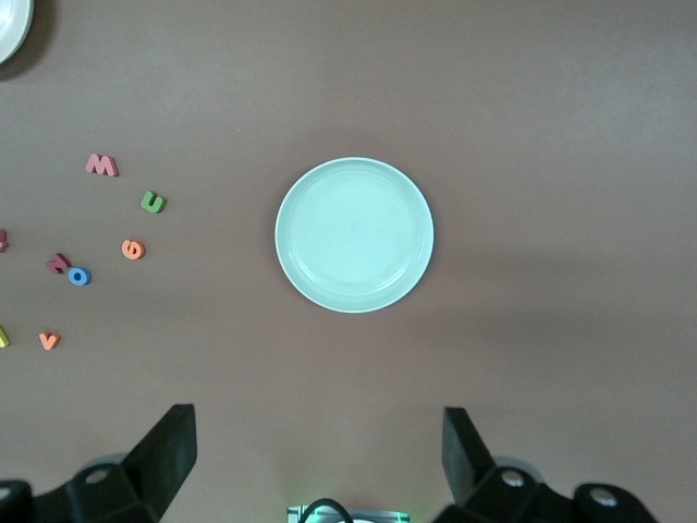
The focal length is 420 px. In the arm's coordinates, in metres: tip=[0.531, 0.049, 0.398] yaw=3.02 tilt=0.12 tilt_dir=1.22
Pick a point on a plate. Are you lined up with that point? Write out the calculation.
Plate: pixel (354, 222)
Where the gripper would land: (348, 237)
Offset right in the image ≈ 0.008 m
Offset up in the image ≈ 0.020 m
Image right, in the arm's axes = (cos(yaw), sin(yaw)) = (cos(3.02), sin(3.02)) = (-0.993, 0.121)
Image up, in the arm's axes = (-sin(yaw), cos(yaw)) = (-0.121, -0.993)
Move = offset right · image right + offset up · image up = 0.008 · (-0.993, 0.121) + 0.020 · (-0.121, -0.993) = (-0.010, -0.019) m
New position = tip + move = (0.531, 0.049) + (-0.010, -0.019) = (0.521, 0.030) m
Distance to move = √((-0.010)² + (-0.019)²) = 0.021 m
Lined up (within 0.02 m)? 0.021 ≥ 0.02, so no
